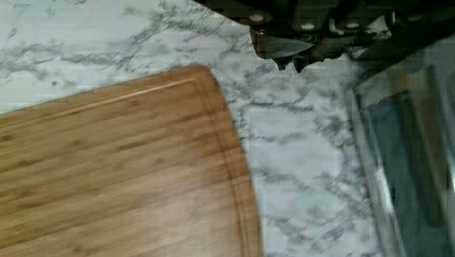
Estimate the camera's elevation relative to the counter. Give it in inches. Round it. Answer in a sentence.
It's 17 inches up.
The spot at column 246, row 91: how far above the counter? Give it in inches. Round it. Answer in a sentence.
Its height is 0 inches.
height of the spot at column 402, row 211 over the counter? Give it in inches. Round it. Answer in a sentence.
Its height is 2 inches.
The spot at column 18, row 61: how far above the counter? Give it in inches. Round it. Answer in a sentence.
Its height is 0 inches.
